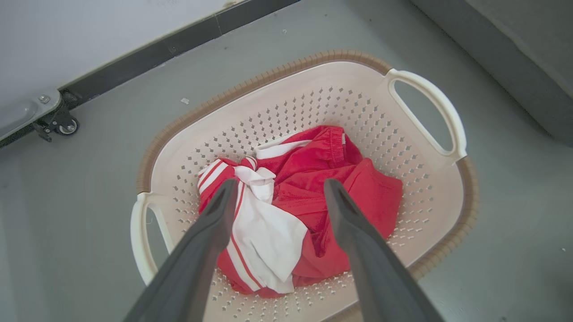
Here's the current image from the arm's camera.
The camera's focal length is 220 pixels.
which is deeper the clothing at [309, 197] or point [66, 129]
point [66, 129]
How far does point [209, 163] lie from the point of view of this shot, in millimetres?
~286 millimetres
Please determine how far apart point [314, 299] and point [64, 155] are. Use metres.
~0.479 metres
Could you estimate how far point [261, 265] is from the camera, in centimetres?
~24.7 centimetres
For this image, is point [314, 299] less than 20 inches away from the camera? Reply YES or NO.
YES
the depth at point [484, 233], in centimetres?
~32.1 centimetres
